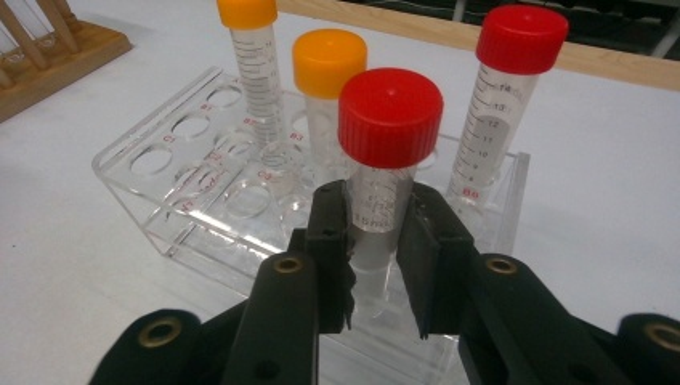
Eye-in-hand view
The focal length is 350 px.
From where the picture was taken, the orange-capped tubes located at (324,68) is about 9.0cm away.
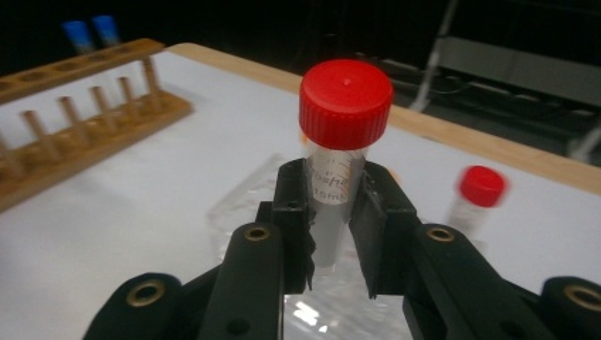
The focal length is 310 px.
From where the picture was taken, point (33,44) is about 89.4cm away.
